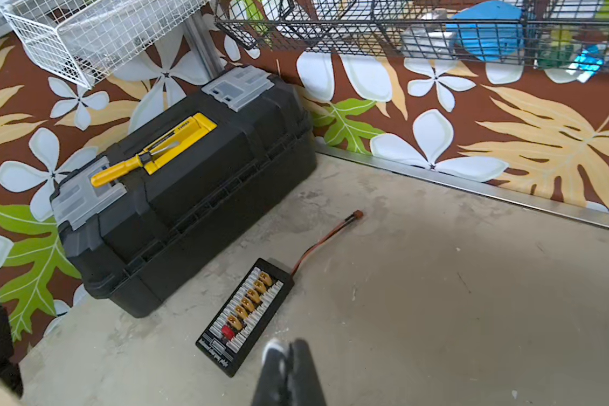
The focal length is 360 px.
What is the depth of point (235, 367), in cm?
46.6
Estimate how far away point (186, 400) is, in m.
0.463
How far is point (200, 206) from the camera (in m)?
0.542
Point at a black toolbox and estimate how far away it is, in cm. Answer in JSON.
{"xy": [144, 228], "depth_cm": 50.2}
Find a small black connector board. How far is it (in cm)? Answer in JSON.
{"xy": [227, 340], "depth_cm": 48.5}
